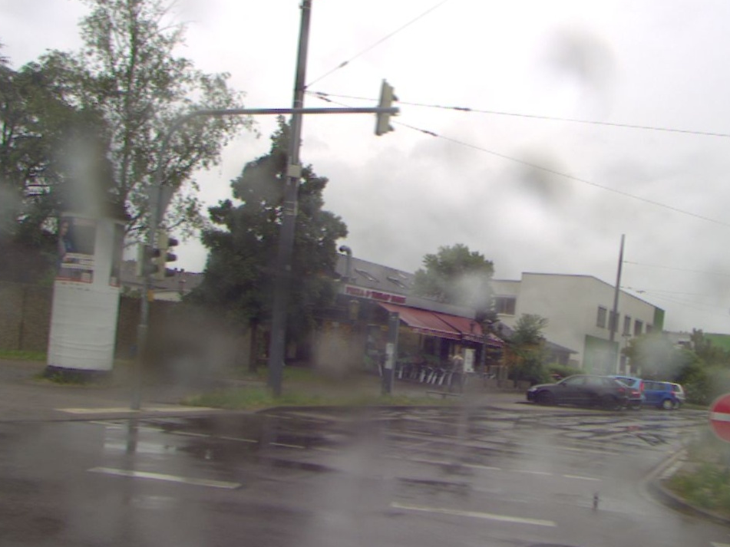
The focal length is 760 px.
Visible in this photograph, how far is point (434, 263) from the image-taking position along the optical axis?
44314mm

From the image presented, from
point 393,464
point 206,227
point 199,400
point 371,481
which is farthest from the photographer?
point 206,227

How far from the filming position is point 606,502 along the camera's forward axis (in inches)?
334

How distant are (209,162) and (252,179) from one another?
1.71 m

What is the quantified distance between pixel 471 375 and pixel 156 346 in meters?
16.4

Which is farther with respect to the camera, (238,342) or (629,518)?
(238,342)

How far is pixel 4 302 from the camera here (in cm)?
2748

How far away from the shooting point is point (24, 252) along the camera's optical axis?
45.3m

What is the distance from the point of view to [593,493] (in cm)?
892

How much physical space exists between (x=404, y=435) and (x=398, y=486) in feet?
17.5

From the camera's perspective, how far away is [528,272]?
66657 millimetres

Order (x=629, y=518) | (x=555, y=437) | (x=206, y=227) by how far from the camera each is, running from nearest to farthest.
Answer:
1. (x=629, y=518)
2. (x=555, y=437)
3. (x=206, y=227)

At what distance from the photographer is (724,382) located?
2225 inches

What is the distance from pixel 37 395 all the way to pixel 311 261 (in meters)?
13.4

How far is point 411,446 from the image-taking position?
1192cm

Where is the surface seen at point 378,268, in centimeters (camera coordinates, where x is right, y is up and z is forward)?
(106, 27, 5547)

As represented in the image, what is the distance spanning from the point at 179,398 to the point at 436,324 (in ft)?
68.7

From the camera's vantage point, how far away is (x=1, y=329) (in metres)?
27.4

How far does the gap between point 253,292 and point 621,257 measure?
34897 millimetres

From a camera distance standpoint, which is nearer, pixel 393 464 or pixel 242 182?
pixel 393 464

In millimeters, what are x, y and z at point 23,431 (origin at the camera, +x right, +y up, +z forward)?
(-4243, -1915, 9643)

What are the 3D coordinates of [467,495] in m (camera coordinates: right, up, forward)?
(1.10, -2.29, 7.85)

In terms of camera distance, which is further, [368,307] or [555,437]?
[368,307]
